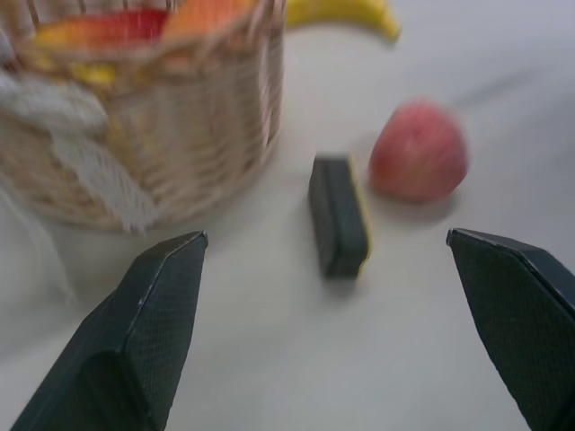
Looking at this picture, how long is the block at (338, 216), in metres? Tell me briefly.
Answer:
The length of the block at (338, 216) is about 0.075 metres.
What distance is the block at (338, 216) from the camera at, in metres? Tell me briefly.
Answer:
The z-distance from the camera to the block at (338, 216) is 0.187 metres.
